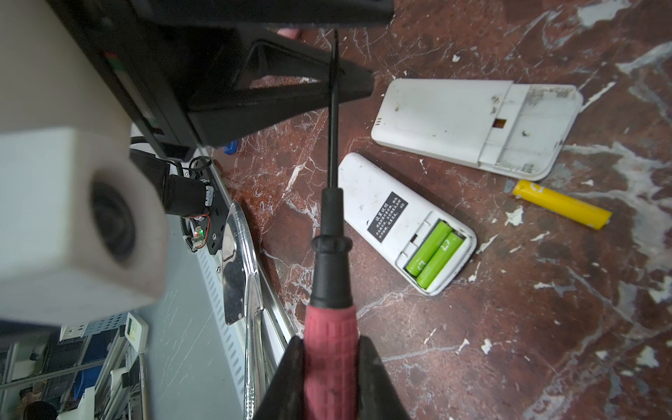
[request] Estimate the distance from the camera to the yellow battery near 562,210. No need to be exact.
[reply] 14 cm
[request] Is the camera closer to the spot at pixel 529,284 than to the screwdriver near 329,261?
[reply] no
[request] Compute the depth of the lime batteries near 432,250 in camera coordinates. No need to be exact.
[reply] 17 cm
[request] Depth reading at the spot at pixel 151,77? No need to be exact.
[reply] 8 cm
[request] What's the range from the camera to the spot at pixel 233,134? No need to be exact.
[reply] 11 cm
